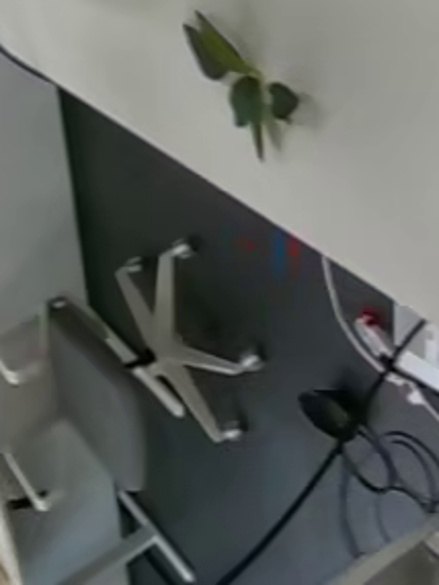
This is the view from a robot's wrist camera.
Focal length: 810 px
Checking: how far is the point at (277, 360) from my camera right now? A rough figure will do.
Roughly 2.3 m.
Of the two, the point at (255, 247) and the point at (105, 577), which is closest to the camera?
The point at (255, 247).
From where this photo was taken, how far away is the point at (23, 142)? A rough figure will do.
Roughly 2.7 m.
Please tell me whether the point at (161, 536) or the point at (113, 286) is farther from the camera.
The point at (161, 536).
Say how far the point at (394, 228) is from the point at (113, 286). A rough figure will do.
Roughly 2.5 m.
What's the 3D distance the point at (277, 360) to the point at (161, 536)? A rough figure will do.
Roughly 1.7 m.
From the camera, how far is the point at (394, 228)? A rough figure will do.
Roughly 0.5 m.
